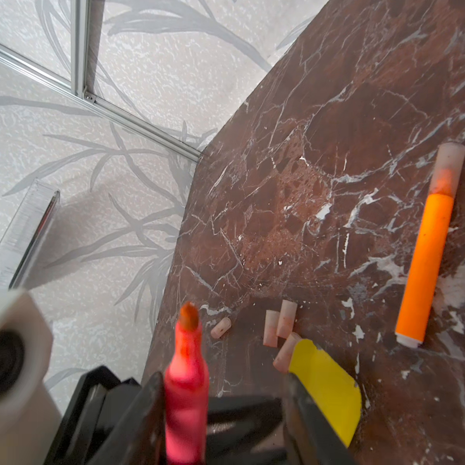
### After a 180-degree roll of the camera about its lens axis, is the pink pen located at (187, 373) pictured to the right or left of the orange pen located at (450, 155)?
right

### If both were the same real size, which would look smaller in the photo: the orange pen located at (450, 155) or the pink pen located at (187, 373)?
the orange pen

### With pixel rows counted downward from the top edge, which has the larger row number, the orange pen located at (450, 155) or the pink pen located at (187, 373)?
the pink pen

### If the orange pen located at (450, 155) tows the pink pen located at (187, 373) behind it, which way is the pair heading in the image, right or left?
right

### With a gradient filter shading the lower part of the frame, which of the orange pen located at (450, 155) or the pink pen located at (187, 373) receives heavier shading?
the pink pen

